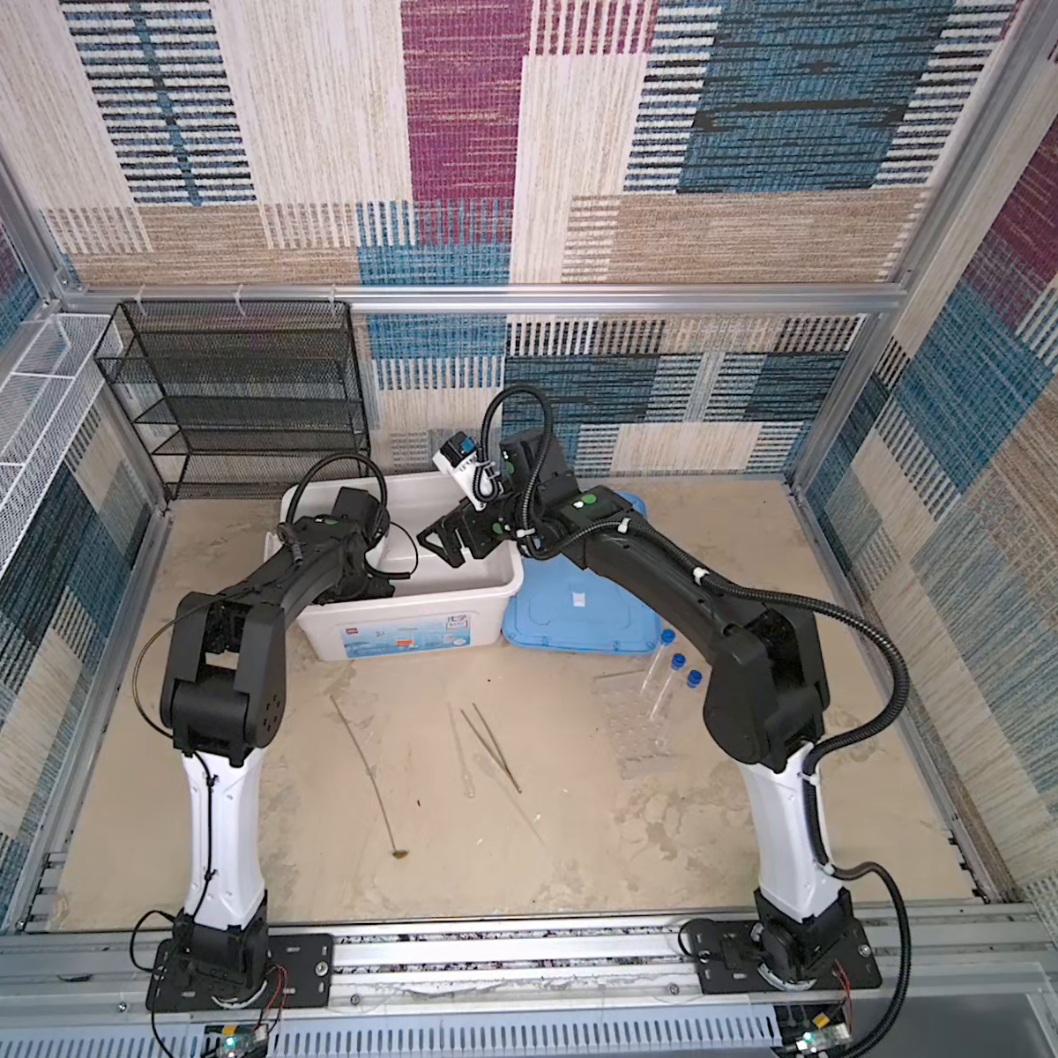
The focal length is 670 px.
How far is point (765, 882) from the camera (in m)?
0.664
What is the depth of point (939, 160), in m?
0.862
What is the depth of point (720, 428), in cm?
121.2
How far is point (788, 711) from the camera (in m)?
0.564
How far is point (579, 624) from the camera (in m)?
1.043
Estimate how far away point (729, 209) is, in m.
0.909
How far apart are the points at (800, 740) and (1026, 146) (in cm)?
75.3
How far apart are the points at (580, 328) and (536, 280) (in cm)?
11.6
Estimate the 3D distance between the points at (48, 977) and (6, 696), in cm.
32.4
